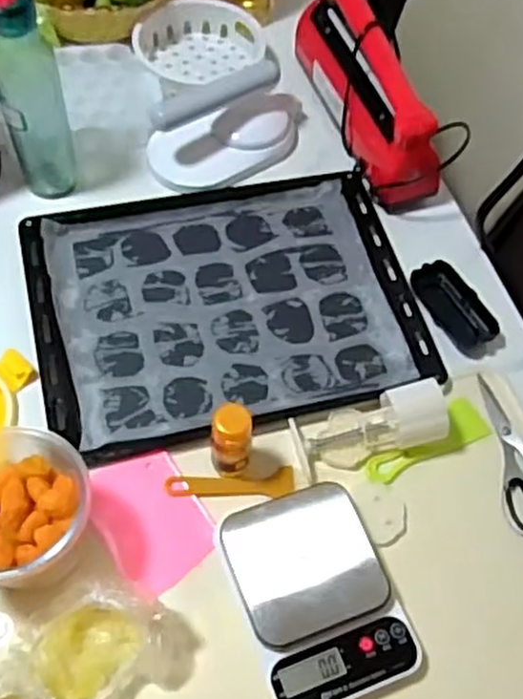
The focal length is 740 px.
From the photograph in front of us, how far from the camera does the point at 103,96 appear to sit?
3.087ft

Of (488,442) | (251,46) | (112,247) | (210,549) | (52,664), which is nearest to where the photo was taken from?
(52,664)

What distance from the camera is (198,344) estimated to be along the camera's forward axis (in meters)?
0.77

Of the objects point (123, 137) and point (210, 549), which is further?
point (123, 137)

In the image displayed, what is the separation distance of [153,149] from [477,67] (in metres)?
0.47

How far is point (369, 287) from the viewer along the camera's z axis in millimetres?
808

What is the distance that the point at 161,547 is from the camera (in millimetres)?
653

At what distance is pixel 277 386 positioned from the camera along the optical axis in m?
0.75

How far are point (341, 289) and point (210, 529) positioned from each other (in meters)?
0.30

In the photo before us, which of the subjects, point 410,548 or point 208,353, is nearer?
point 410,548

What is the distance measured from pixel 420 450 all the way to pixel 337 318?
172mm

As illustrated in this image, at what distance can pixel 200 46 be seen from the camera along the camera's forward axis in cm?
101.1

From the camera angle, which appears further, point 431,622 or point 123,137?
point 123,137

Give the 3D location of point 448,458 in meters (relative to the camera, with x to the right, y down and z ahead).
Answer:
(0.183, 0.107, 0.712)

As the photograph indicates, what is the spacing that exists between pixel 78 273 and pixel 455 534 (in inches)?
18.53

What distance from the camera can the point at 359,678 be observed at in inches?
22.99

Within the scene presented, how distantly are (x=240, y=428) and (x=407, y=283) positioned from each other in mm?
291

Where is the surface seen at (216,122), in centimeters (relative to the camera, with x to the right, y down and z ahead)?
(-5.4, -27.1, 91.6)

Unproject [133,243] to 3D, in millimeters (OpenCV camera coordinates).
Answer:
(-142, -117, 834)

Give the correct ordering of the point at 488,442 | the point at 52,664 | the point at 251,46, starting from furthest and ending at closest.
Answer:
the point at 251,46 > the point at 488,442 > the point at 52,664

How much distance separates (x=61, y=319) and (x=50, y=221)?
0.13 metres

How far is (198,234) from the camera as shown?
0.84 metres

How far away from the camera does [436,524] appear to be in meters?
0.68
